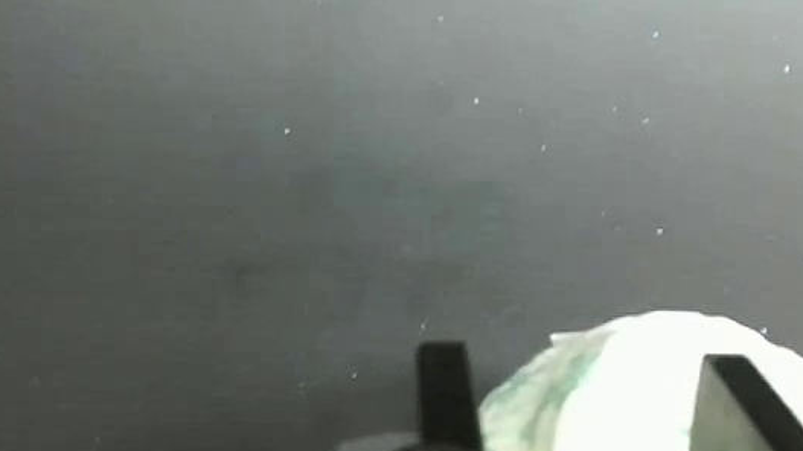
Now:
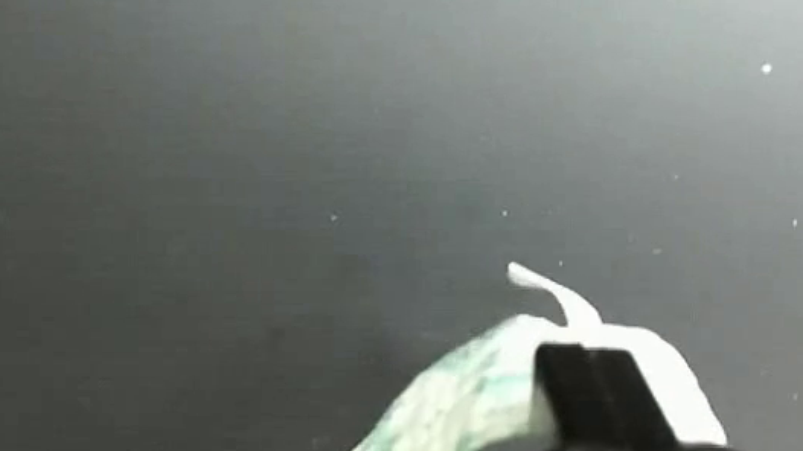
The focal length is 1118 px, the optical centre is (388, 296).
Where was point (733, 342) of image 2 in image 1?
[738, 209]
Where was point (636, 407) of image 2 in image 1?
on the gripper
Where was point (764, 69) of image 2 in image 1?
out of view
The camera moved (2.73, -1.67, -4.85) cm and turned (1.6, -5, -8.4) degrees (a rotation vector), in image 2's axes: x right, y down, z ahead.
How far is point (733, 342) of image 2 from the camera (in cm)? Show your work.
In image 1: (738, 209)
Lens distortion: small
With the camera's turn undone = (738, 209) rotated by (-1.6, 5, 8.4) degrees = (855, 299)
Parallax in x = 855 − 733 = 122 px
Pixels from centre = 855 − 388 = 467 px
Depth = (focal length × move right − pixels from centre × move ahead) ÷ parallax = (1118 × 2.73 − 467 × (-4.85)) ÷ 122 = (3052.14 − (-2264.95)) ÷ 122 = 5317.09 ÷ 122 = 43.6 cm
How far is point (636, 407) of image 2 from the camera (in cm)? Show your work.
In image 1: it moves with the camera, so can't triangulate
Depth ≈ 14.5 cm
